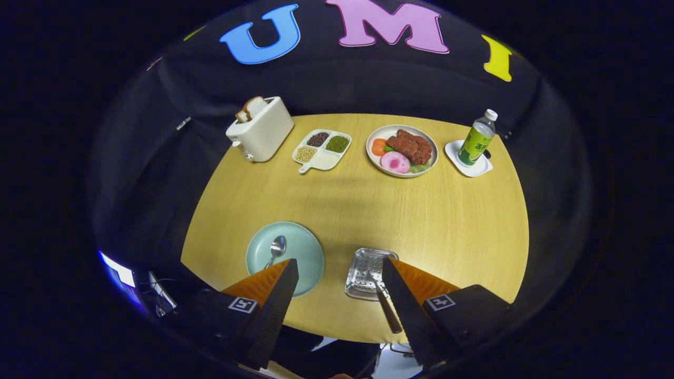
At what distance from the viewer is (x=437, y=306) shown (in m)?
0.06

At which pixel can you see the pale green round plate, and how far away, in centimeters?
(305, 247), 35.8 centimeters

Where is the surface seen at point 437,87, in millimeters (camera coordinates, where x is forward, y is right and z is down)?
(416, 339, -440)

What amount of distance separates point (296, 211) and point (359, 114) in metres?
0.48

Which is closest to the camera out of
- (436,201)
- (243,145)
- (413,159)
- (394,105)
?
(436,201)

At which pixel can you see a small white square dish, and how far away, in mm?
[475, 170], 372 mm

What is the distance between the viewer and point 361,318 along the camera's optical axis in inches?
10.42

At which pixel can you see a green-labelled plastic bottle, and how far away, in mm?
(476, 138), 282 mm

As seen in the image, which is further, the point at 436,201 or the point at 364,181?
the point at 364,181

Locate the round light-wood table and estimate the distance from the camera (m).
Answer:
(421,221), 0.347 m

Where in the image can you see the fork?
(385,305)

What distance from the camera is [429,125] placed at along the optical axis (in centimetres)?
50.8

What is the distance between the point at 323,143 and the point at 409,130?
0.27 metres

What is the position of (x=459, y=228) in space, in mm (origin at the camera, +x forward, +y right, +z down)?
(320, 267, 82)

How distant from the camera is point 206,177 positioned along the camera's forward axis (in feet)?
2.77

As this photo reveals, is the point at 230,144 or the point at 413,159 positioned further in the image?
the point at 230,144

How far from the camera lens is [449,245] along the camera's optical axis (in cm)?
30.6

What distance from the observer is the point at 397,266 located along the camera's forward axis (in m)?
0.12

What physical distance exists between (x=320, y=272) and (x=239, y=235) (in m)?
0.26

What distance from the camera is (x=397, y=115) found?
23.00 inches

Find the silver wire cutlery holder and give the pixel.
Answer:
(364,266)

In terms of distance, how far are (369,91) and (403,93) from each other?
12.1 cm

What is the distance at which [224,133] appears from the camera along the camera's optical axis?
79.8 centimetres
